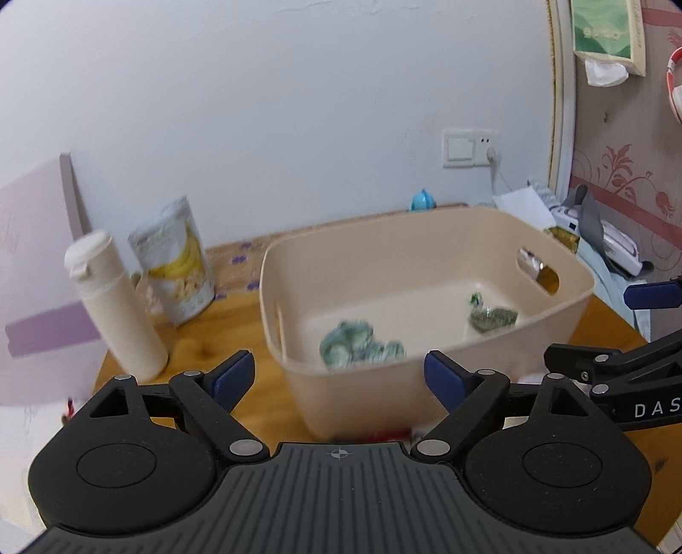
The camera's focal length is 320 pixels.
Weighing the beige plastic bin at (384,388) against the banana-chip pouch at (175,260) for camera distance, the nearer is the beige plastic bin.
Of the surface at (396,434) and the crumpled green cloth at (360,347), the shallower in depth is the surface at (396,434).
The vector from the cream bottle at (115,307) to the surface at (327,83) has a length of 0.51 meters.
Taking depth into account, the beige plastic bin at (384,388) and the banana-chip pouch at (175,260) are 0.34 meters apart.
